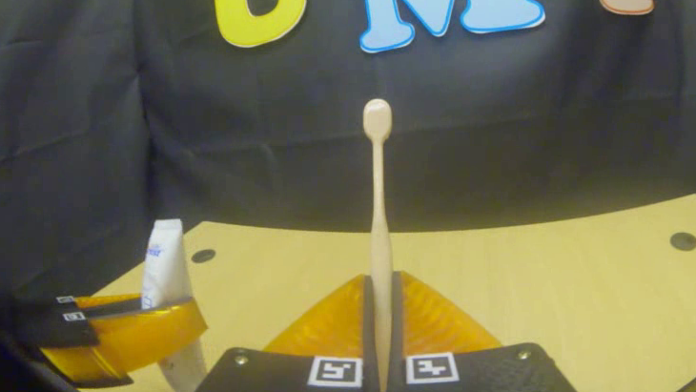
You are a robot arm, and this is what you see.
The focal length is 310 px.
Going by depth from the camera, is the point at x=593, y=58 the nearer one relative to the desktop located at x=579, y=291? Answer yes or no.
No.
